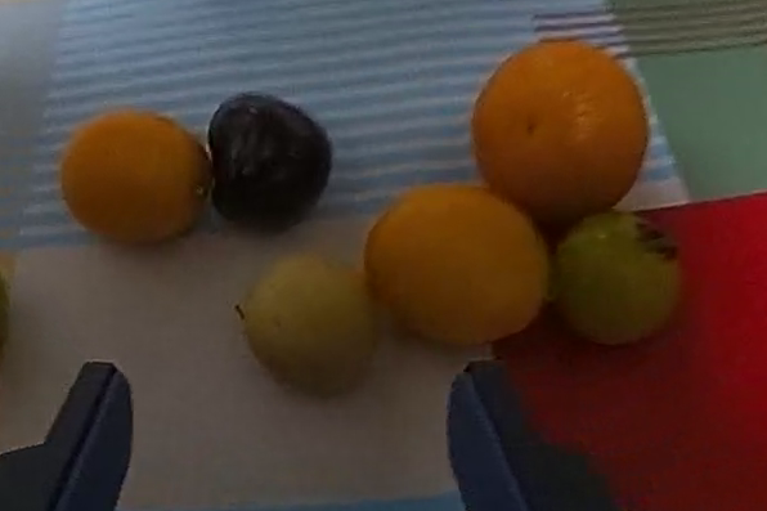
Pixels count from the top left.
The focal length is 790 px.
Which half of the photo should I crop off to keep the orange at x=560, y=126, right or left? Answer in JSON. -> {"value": "left"}
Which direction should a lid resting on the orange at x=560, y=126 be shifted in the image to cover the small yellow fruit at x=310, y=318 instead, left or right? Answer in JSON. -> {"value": "left"}
